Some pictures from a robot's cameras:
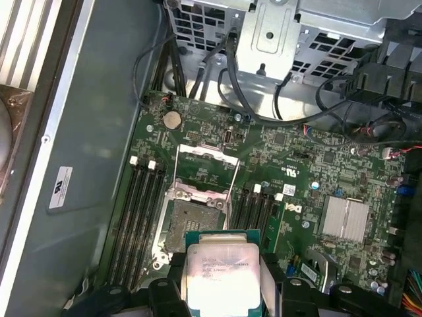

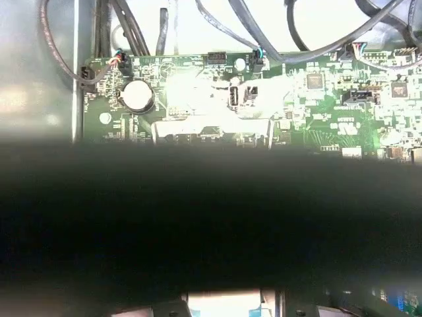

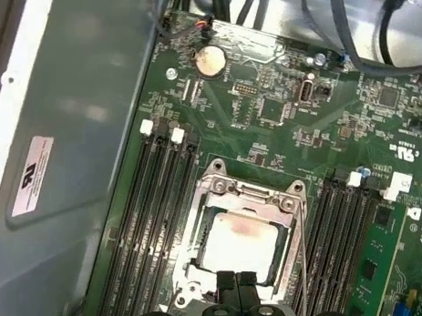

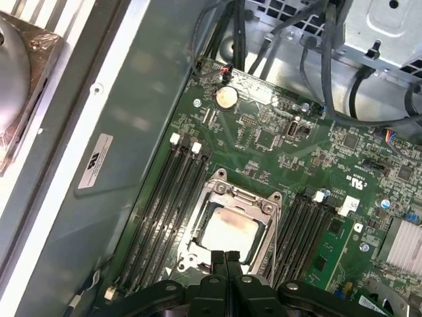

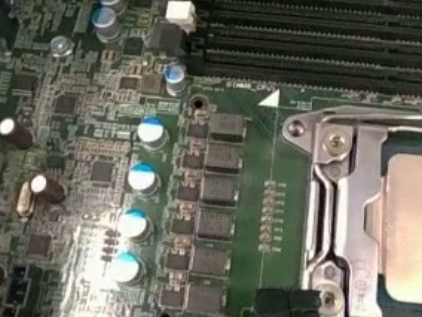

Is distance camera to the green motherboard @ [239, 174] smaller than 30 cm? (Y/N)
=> Y
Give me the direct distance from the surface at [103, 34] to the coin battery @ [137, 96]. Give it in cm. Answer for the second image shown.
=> 6.8
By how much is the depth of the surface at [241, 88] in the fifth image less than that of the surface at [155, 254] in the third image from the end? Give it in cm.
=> 5.0
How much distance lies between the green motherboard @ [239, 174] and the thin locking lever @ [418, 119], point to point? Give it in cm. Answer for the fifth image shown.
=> 5.8
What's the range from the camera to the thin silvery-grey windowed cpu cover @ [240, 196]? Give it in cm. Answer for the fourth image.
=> 23.6
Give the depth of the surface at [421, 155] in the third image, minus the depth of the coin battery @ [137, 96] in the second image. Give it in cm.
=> 6.3
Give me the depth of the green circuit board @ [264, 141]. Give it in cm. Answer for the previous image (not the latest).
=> 24.4
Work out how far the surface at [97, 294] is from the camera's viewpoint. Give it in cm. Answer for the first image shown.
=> 10.3
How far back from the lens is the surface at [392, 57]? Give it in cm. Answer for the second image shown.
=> 18.1
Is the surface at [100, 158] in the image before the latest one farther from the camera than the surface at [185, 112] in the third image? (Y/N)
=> N
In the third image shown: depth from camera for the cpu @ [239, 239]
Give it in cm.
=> 23.5
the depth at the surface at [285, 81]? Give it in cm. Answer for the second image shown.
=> 18.1
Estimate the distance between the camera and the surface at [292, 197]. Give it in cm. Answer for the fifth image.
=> 18.0
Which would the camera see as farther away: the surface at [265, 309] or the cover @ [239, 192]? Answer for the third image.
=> cover @ [239, 192]
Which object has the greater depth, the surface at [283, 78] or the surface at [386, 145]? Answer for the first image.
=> surface at [386, 145]
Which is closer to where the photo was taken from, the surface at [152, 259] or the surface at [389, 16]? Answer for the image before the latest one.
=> surface at [389, 16]
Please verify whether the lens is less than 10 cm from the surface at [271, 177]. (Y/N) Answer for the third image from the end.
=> N
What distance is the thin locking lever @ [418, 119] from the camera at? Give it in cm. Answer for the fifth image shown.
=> 18.1
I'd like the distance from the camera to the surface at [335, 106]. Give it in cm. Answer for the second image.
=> 17.9
